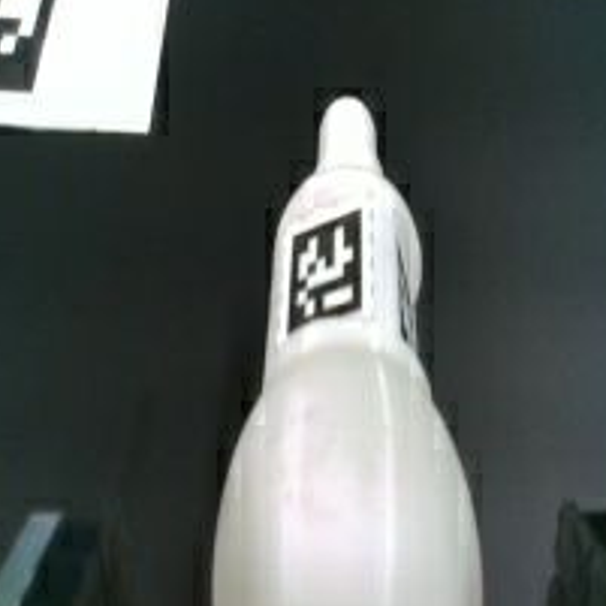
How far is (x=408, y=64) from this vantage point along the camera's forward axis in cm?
20.4

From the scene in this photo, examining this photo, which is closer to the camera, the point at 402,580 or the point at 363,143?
the point at 402,580

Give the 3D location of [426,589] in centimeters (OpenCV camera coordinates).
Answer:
(2.2, 2.9, 8.5)

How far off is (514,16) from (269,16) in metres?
0.11

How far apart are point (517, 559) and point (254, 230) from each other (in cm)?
10.7

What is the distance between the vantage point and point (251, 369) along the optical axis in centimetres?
16.1

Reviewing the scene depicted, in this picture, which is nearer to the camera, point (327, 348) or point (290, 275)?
point (327, 348)

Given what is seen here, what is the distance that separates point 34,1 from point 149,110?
0.222ft

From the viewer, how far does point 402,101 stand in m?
0.20

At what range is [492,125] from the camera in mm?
193

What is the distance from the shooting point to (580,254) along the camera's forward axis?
173 mm

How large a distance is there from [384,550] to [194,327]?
0.325 ft

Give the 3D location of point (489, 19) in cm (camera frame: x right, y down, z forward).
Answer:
(8.4, -7.1, 21.1)

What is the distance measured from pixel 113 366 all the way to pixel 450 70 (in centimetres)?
14.9

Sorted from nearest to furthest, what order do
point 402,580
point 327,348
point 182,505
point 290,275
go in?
1. point 402,580
2. point 327,348
3. point 290,275
4. point 182,505

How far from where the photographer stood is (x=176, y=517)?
0.479ft

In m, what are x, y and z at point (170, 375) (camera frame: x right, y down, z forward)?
(-0.044, 0.014, 0.160)

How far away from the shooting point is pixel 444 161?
18.7 centimetres

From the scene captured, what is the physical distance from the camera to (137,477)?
15.0 centimetres

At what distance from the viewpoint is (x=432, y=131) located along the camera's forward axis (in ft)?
0.63

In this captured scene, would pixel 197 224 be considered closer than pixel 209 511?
No

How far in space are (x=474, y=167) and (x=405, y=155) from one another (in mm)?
27

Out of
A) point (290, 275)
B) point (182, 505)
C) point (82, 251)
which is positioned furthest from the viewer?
point (82, 251)
